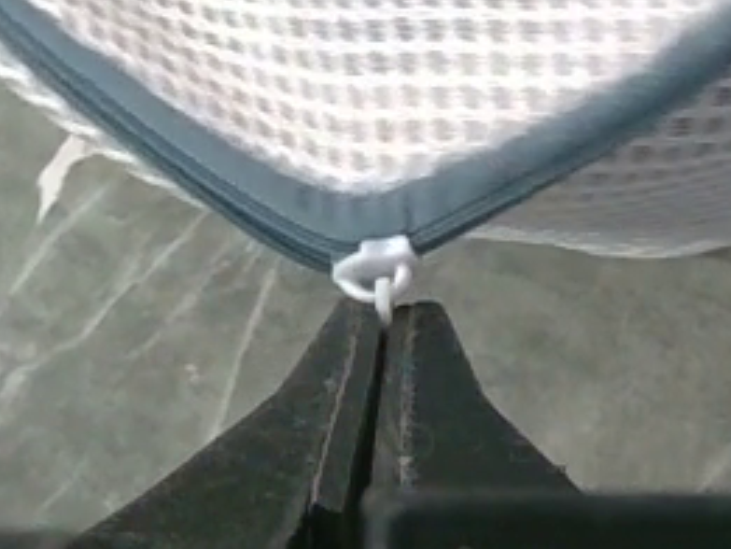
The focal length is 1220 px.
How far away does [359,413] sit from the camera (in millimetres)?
106

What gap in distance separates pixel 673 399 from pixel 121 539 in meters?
0.169

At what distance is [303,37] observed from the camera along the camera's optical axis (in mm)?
153

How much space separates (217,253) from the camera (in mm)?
297

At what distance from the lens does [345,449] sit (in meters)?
0.096

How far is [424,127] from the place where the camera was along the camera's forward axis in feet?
0.469

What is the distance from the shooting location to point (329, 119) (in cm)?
14.9

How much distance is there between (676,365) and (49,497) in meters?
0.166

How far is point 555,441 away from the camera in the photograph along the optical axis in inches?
9.53

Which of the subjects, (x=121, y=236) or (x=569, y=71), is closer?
(x=569, y=71)

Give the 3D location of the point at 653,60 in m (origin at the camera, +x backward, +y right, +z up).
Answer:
(-0.131, 0.032, 0.024)

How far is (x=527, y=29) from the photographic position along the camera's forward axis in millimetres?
138

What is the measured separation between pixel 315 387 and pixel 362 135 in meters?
0.046

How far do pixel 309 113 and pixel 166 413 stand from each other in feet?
0.528

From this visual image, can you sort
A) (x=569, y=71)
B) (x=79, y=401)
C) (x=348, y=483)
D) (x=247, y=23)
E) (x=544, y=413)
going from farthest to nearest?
(x=79, y=401), (x=544, y=413), (x=247, y=23), (x=569, y=71), (x=348, y=483)

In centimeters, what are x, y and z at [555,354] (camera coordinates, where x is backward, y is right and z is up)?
(-24.5, 3.9, -1.6)

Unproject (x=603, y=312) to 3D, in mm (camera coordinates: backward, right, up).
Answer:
(-240, 48, -7)

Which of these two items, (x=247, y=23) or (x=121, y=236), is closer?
(x=247, y=23)

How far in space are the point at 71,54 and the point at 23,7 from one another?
12 mm

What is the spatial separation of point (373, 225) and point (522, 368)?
0.369 feet

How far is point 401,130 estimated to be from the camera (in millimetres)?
144

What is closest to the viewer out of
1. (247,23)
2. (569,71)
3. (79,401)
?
(569,71)
